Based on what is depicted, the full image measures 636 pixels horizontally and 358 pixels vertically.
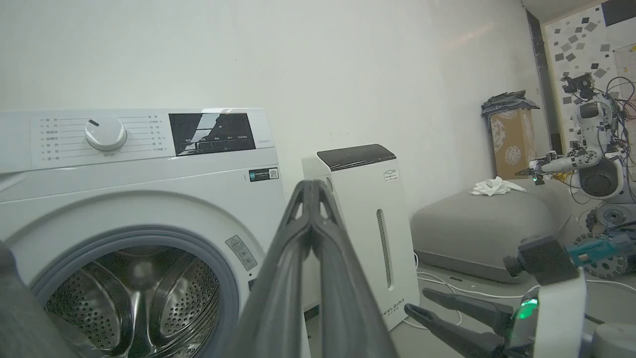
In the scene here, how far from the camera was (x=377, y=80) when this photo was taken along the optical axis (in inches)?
55.68

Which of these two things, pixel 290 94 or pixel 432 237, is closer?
pixel 290 94

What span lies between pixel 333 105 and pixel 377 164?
0.45 meters

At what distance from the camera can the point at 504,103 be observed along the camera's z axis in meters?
1.88

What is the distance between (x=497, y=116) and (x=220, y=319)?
2.36 metres

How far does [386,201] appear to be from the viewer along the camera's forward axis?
969 millimetres

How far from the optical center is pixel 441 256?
1.31m

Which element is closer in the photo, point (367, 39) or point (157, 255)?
point (157, 255)

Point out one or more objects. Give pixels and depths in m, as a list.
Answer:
- control panel (149, 134): 0.417 m

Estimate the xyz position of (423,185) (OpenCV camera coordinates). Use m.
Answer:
(0.709, 0.081, 1.583)

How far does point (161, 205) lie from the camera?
1.393ft

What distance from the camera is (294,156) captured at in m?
1.14

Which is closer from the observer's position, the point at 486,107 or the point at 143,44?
the point at 143,44

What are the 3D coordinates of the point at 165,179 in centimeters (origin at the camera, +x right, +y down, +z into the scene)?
(-26.0, 1.0, 42.1)

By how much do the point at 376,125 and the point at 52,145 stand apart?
4.300ft

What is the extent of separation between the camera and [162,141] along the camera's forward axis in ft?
1.40

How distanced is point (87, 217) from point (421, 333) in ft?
3.57

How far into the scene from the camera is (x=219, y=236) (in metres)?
0.47
